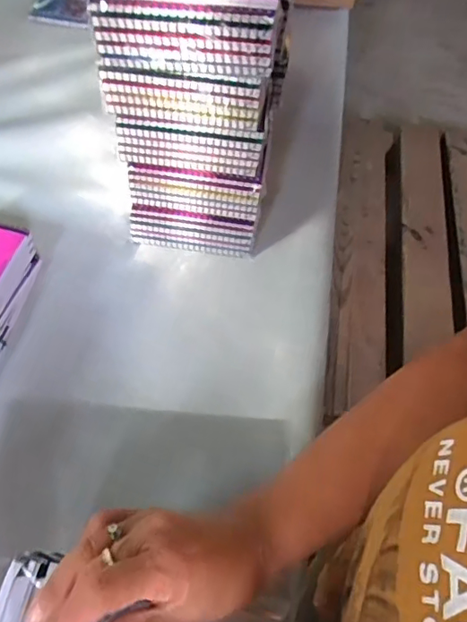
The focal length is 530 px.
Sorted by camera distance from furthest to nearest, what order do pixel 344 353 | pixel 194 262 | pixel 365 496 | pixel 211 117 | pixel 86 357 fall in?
1. pixel 344 353
2. pixel 194 262
3. pixel 86 357
4. pixel 211 117
5. pixel 365 496

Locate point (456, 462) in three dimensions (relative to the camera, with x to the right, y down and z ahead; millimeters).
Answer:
(100, 68, 250)

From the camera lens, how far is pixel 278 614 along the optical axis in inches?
17.23

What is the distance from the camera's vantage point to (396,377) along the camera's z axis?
0.37m

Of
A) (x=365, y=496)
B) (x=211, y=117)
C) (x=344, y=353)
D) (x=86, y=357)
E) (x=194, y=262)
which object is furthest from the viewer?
(x=344, y=353)

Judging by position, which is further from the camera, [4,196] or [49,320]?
[4,196]

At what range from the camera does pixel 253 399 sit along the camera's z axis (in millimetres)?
507

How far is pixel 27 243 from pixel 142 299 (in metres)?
0.13

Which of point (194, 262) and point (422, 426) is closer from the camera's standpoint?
point (422, 426)

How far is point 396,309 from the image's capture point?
1.50 m

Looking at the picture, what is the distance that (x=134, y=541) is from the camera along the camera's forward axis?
281mm

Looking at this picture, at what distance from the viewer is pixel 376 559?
0.27m

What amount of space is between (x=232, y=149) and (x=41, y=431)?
30.4cm

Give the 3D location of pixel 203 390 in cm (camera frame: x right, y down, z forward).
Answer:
(-2.9, 7.5, 50.5)

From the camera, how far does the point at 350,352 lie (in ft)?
4.01

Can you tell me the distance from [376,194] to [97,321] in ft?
4.02

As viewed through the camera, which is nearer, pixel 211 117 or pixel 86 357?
pixel 211 117

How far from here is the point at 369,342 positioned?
121.9 centimetres

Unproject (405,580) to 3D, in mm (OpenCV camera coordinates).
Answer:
(74, 116, 241)

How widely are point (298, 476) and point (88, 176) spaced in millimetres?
436

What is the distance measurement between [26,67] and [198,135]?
0.45 meters

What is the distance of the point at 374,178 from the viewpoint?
1.57m

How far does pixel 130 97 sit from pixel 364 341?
3.004 ft
